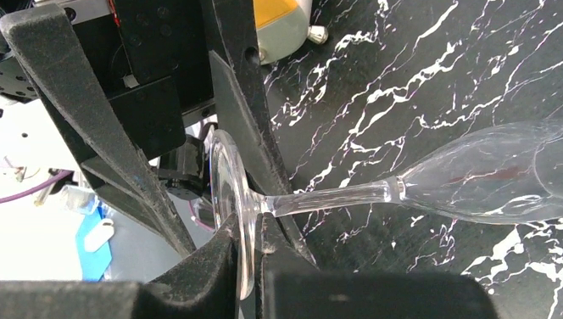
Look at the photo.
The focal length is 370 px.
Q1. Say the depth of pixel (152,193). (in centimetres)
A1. approximately 15.9 cm

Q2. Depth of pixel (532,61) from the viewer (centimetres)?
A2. approximately 34.3 cm

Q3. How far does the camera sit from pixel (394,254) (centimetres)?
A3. approximately 38.3 cm

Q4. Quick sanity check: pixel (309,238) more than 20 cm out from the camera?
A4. yep

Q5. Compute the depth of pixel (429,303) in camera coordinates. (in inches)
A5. approximately 1.3 in

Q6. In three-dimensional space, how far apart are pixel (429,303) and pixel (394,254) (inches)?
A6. approximately 14.8 in

